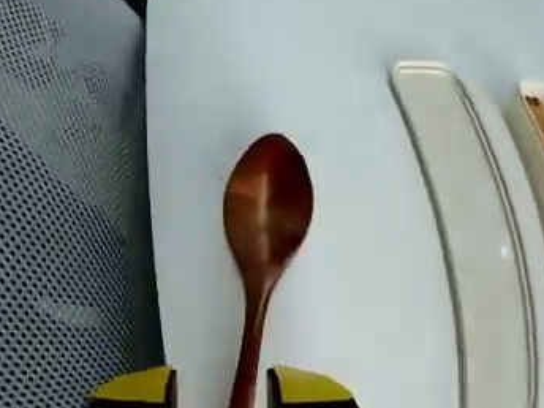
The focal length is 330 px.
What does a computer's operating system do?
It manages the computer's hardware and lets other programs run on it.
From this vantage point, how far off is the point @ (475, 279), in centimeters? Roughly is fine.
roughly 15 centimeters
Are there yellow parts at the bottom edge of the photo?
Yes, there are two.
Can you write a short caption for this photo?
A wooden spoon on a white surface
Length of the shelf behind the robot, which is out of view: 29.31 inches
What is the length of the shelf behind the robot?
29.31 inches
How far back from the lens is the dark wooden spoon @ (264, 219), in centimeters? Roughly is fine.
roughly 15 centimeters
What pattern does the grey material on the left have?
Rows of small dark dots
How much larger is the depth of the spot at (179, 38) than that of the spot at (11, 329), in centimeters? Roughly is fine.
roughly 12 centimeters
